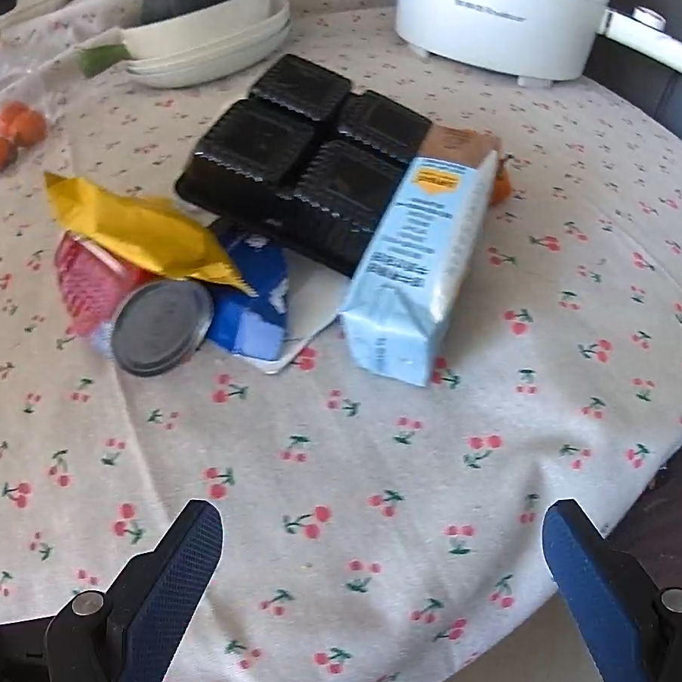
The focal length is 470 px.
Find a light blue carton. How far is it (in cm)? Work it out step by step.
Pixel: (422, 264)
Edges: (373, 235), (467, 268)
Apparent size = sqrt((467 - 373)**2 + (268 - 235)**2) = 100 px
True size ~ 3.9 cm
Depth = focal length * true size / apparent size = 470 * 3.9 / 100 = 18.3 cm
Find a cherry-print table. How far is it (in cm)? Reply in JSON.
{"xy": [369, 476], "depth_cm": 18.3}
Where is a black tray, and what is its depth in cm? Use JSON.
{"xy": [309, 173], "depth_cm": 19.5}
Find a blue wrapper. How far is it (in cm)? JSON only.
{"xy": [248, 302], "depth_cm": 19.7}
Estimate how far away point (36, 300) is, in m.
0.214
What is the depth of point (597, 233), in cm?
25.6
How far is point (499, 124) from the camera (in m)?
0.323
